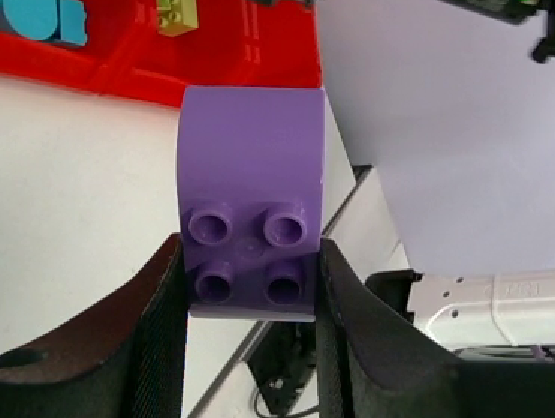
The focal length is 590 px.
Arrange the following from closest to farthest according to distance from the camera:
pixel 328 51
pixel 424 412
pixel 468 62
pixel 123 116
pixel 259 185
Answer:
1. pixel 424 412
2. pixel 259 185
3. pixel 123 116
4. pixel 468 62
5. pixel 328 51

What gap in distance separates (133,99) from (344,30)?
0.365 m

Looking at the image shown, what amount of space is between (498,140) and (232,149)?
0.689 meters

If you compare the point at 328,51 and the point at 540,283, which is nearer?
the point at 540,283

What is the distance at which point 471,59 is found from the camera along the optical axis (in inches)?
27.49

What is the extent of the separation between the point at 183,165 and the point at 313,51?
49.0 cm

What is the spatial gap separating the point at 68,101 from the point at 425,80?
0.472 metres

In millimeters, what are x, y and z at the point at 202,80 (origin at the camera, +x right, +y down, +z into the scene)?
(-65, -112, 505)

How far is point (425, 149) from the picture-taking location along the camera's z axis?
0.792m

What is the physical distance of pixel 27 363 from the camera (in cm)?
7.3

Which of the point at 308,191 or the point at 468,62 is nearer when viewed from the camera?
the point at 308,191

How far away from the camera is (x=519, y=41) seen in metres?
0.664

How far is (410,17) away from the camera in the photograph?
70.1cm

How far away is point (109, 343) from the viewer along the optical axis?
0.083m

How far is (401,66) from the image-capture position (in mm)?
741

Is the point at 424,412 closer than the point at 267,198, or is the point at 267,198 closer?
the point at 424,412

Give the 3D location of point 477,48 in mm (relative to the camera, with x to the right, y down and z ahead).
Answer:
(240, -192, 689)

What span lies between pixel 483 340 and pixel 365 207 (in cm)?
33.3

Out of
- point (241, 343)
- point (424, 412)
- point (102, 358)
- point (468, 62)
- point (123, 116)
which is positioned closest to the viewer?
point (424, 412)

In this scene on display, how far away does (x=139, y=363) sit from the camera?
84 millimetres

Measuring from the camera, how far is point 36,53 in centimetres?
35.8

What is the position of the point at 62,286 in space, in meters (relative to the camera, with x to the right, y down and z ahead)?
(-0.149, 0.054, 0.409)

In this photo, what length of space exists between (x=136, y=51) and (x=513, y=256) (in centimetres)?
63.3
